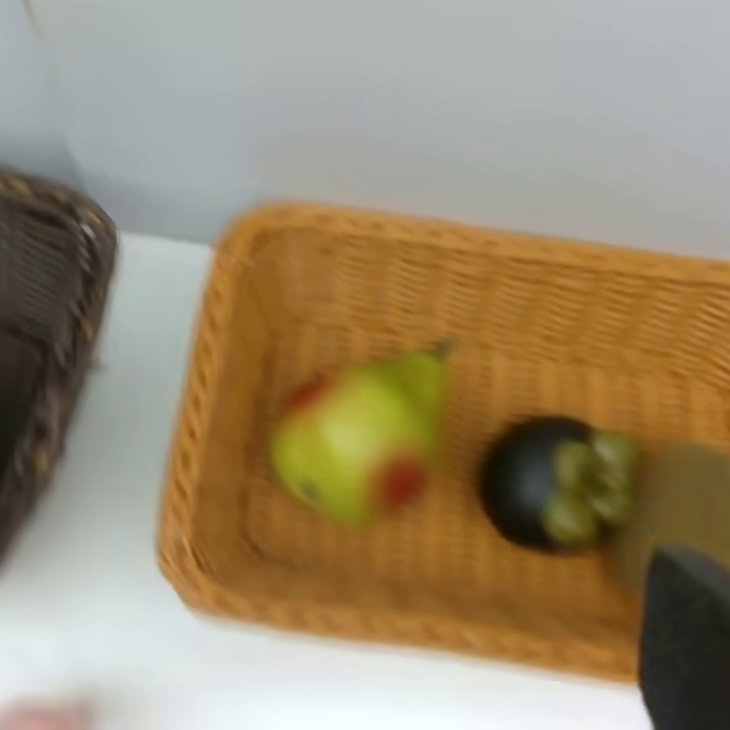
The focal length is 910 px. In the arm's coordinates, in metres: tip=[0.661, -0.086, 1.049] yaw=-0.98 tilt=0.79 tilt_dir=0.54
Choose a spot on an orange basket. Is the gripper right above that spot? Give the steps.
Orange basket: at (618, 338)
Going straight down, the gripper lands at: (239, 719)
Error right in the image ≈ 0.190 m
Error up in the image ≈ 0.179 m
Image right, in the arm's axes = (cos(yaw), sin(yaw)) = (cos(-0.98), sin(-0.98)) = (0.557, -0.830)
Image up, in the arm's axes = (-sin(yaw), cos(yaw)) = (0.830, 0.557)
Move = error right × image right + error up × image up = 0.190 × (0.557, -0.830) + 0.179 × (0.830, 0.557) = (0.254, -0.058) m
Goal = tip + move = (0.661, -0.086) + (0.254, -0.058) = (0.915, -0.144) m
Distance to move = √(0.254² + (-0.058)²) = 0.261 m
Lined up (within 0.02 m)? 0.261 ≥ 0.02, so no
